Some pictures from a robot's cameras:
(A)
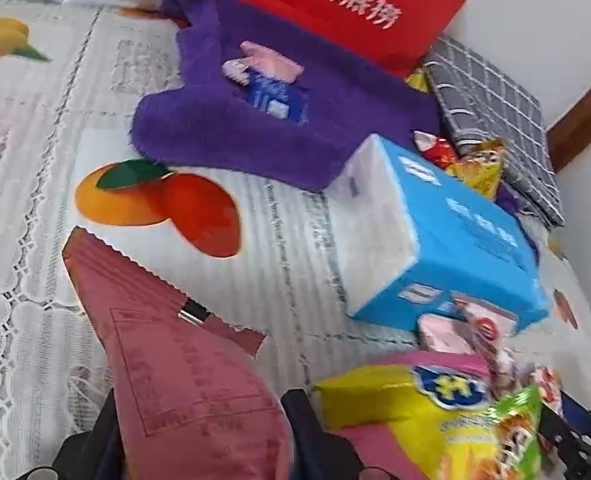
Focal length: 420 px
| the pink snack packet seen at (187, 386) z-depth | 8.1cm |
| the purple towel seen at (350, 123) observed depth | 35.4cm |
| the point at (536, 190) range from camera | 50.4cm |
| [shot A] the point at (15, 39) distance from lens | 20.9cm |
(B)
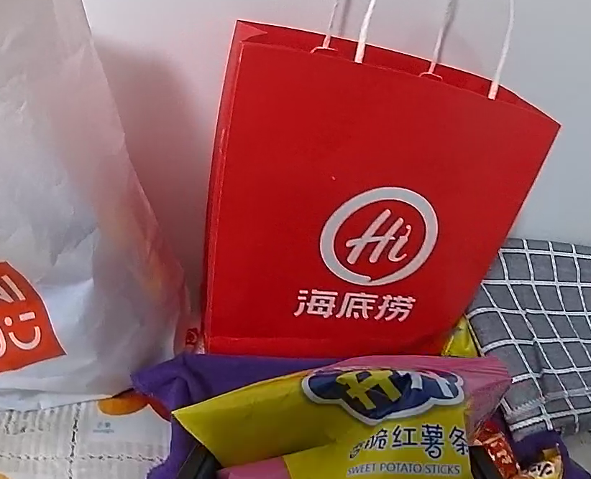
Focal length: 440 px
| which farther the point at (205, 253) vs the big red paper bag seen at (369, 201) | the point at (205, 253) |
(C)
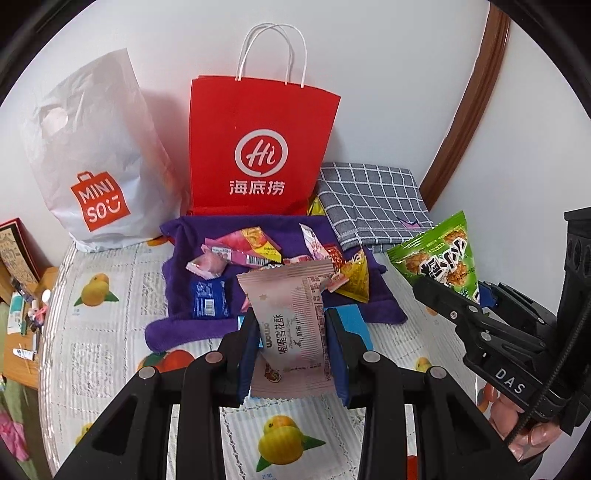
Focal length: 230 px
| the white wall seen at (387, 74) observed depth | 34.5cm |
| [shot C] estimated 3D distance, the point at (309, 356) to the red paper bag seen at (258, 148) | 31.0cm |
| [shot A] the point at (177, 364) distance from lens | 8.3cm |
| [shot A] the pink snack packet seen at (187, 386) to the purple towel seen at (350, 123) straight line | 31.2cm |
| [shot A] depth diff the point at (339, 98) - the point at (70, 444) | 30.4cm |
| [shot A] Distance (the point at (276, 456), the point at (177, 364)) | 3.0cm |
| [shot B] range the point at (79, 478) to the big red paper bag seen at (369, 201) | 28.1cm |
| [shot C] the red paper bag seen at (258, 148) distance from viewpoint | 32.0cm |
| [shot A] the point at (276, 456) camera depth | 8.1cm |
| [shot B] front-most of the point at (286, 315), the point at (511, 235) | the point at (286, 315) |
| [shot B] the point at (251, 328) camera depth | 33.8cm |
